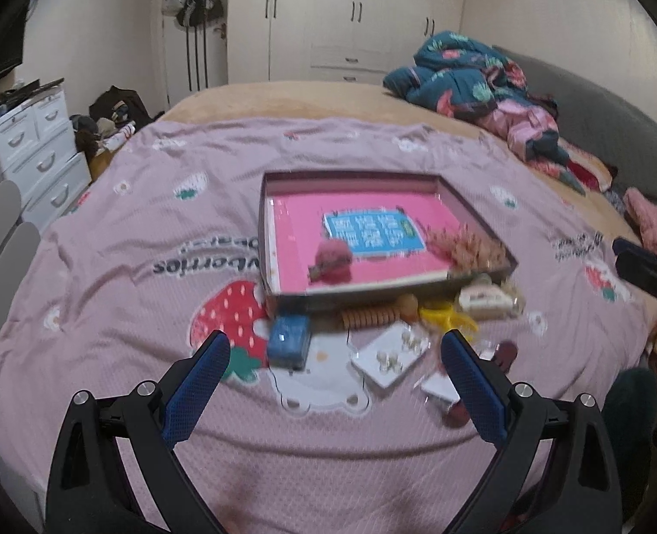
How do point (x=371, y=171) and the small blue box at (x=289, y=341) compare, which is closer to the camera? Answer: The small blue box at (x=289, y=341), it seems.
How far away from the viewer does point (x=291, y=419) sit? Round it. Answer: 18 cm, roughly.
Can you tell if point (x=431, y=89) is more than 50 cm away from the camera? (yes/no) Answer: Yes.
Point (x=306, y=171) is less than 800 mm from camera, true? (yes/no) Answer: Yes.
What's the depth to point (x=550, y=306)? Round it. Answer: That's 27 cm.
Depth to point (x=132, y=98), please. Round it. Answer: 133 cm.
